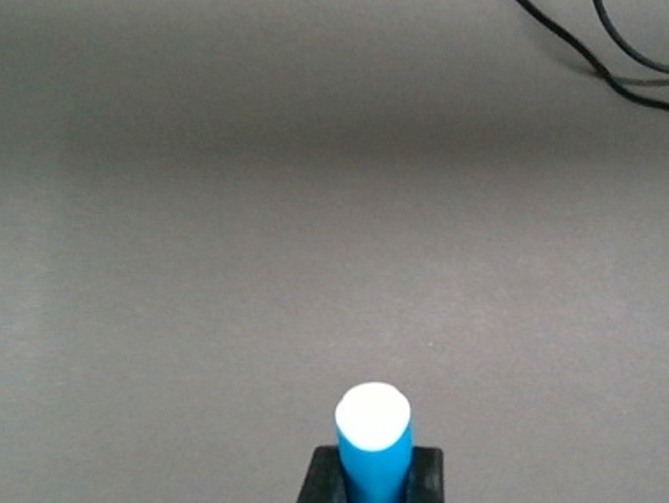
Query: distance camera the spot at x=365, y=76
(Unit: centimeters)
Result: It's roughly 38.9 centimeters from the lens.
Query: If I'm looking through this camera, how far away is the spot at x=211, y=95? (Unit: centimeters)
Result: About 38.5 centimeters.
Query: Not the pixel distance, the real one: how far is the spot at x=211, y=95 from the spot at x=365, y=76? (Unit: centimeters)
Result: My estimate is 8.7 centimeters.
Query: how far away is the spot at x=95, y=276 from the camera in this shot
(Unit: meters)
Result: The spot at x=95, y=276 sits about 0.358 meters away.
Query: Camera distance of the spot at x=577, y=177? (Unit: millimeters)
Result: I'd estimate 374 millimeters.
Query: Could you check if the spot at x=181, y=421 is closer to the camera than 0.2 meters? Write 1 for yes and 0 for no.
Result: 0
